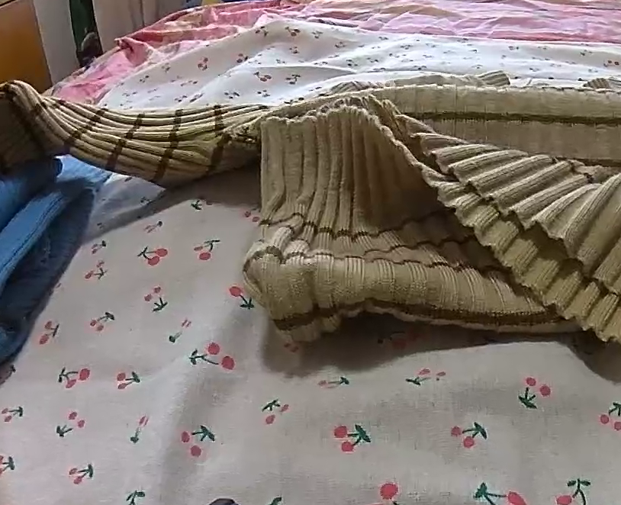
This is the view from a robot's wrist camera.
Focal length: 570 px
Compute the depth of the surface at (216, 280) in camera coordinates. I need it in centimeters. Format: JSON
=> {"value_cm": 27.4}
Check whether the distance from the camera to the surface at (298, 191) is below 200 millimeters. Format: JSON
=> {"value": false}
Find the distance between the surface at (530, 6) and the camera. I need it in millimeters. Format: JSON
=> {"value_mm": 898}
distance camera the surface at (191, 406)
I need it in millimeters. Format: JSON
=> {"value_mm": 210}
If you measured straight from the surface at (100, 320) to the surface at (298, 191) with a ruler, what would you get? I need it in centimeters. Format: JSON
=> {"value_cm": 11.9}
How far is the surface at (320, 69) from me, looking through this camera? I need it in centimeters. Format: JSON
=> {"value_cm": 56.2}
